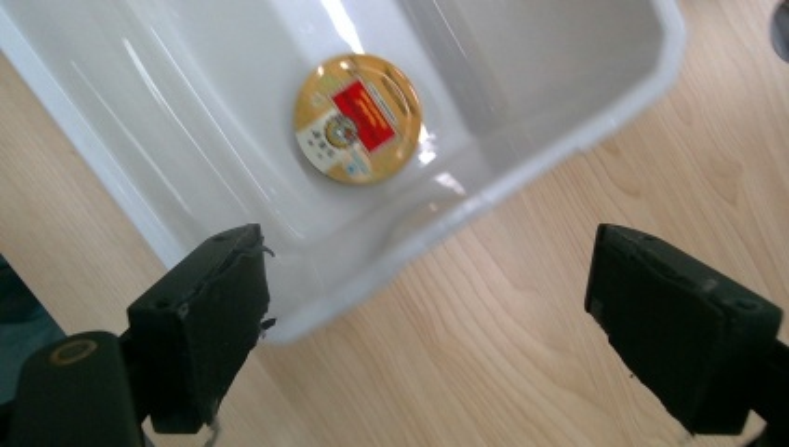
the round gold tin at pixel (360, 118) broader than 0.03m Answer: Yep
How far away does the round gold tin at pixel (360, 118) sit from the point where this was shot? Tell me briefly. Answer: Maybe 0.231m.
